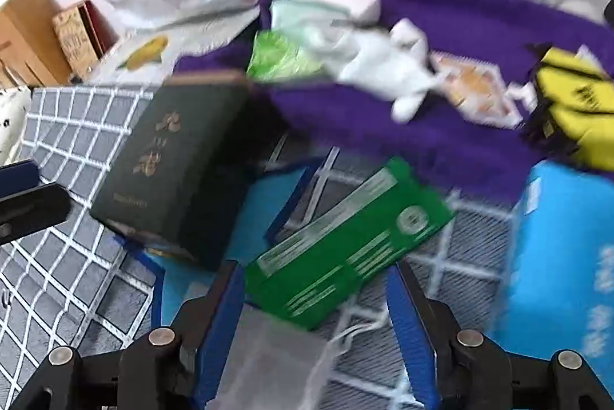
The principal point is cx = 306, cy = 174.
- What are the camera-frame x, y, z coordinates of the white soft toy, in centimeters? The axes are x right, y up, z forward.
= 4.7, 8.3, 23.1
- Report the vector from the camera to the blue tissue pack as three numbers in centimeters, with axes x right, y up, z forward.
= 11.6, -4.1, 11.2
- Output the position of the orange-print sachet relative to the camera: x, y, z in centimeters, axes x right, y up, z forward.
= 11.4, 6.5, 22.9
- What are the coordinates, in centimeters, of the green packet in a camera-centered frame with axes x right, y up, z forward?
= -2.8, 9.8, 26.8
